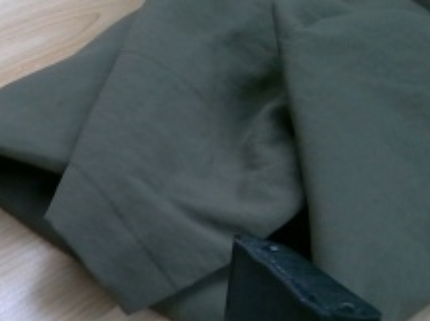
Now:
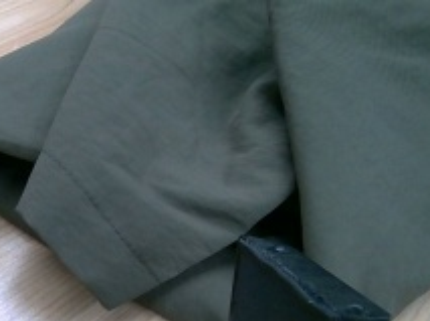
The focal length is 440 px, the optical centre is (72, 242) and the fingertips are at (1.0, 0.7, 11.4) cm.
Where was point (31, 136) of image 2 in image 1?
[58, 149]
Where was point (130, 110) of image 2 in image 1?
[151, 128]
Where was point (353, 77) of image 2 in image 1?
[358, 103]
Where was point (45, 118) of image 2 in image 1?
[72, 133]
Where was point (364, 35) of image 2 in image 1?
[367, 65]
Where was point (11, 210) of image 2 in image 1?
[37, 219]
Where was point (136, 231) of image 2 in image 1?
[156, 240]
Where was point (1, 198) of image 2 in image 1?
[25, 207]
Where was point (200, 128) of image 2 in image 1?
[215, 146]
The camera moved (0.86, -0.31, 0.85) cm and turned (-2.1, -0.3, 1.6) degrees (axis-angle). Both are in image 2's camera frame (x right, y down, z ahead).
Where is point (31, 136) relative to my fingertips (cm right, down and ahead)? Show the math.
In image 1: (58, 149)
Lens distortion: small
Corrected for the turn = (58, 149) rotated by (2.1, 0.3, -1.6) degrees = (57, 132)
Parallax in x = 57 − 31 = 26 px
Pixels from centre = 57 − 72 = -15 px
Depth = (focal length × move right − pixels from centre × move ahead) ÷ parallax = (440 × 0.86 − (-15) × 0.85) ÷ 26 = (378.4 − (-12.75)) ÷ 26 = 391.15 ÷ 26 = 15.0 cm
Right of the camera = (x − centre x) × depth ÷ focal length = (31 − 72) × 15.0 ÷ 440 = -1.4 cm
Down from the camera = (y − centre y) × depth ÷ focal length = (136 − 242) × 15.0 ÷ 440 = -3.6 cm
Offset = (right, down, depth) − fingertips = (-1.4, -3.6, 15.0) − (1.0, 0.7, 11.4) = (-2.4, -4.3, 3.6) cm
Would the fingertips close on that exact spot? no
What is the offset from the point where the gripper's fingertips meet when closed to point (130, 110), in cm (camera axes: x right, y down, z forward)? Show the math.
In image 1: (151, 128)
Lens distortion: small
Corrected for the turn = (151, 128) rotated by (2.1, 0.3, -1.6) degrees = (151, 108)
Parallax in x = 151 − 130 = 21 px
Pixels from centre = 151 − 72 = 79 px
Depth = (focal length × move right − pixels from centre × move ahead) ÷ parallax = (440 × 0.86 − 79 × 0.85) ÷ 21 = (378.4 − 67.15) ÷ 21 = 311.25 ÷ 21 = 14.8 cm
Right of the camera = (x − centre x) × depth ÷ focal length = (130 − 72) × 14.8 ÷ 440 = 2.0 cm
Down from the camera = (y − centre y) × depth ÷ focal length = (110 − 242) × 14.8 ÷ 440 = -4.4 cm
Offset = (right, down, depth) − fingertips = (2.0, -4.4, 14.8) − (1.0, 0.7, 11.4) = (1.0, -5.1, 3.4) cm
Would the fingertips close on that exact spot? no
